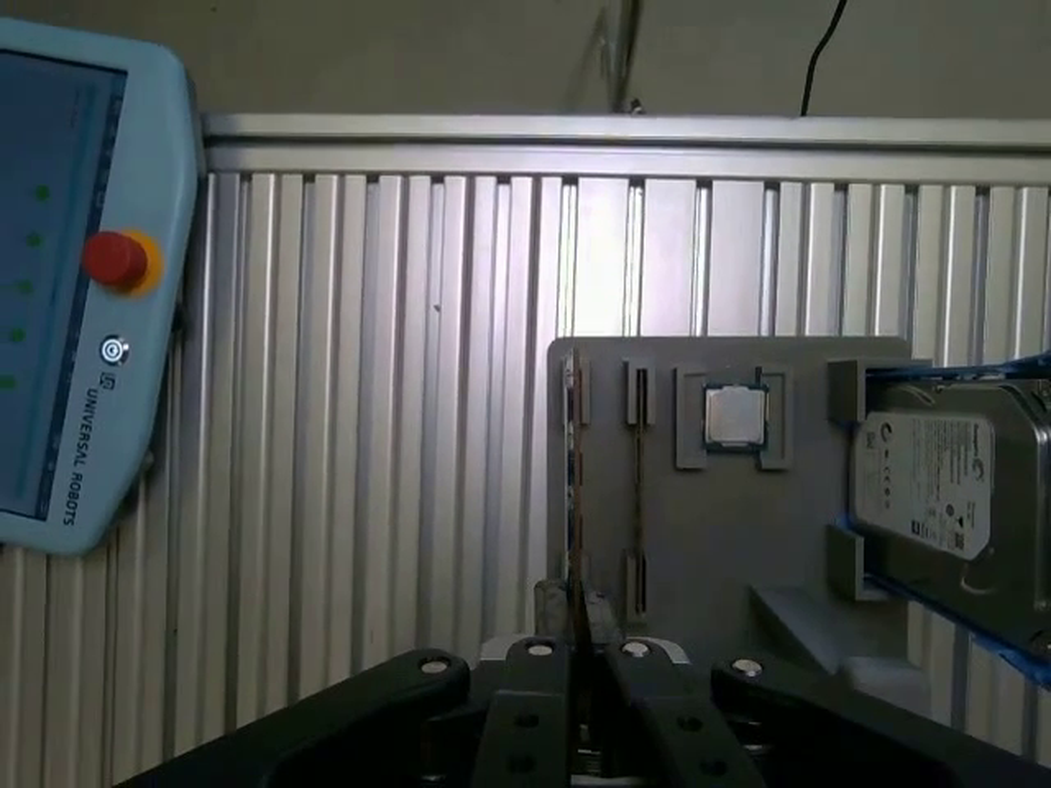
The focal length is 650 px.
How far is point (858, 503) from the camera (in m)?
0.35
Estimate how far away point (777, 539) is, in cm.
37.0
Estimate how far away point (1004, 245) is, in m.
0.37
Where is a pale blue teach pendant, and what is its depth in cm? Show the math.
Pixel: (66, 281)
Opposite edges: (102, 35), (102, 536)
Apparent size = 536 − 35 = 501 px
Actual size ≈ 28.2 cm
Depth = focal length × actual size / apparent size = 650 × 28.2 / 501 = 36.6 cm
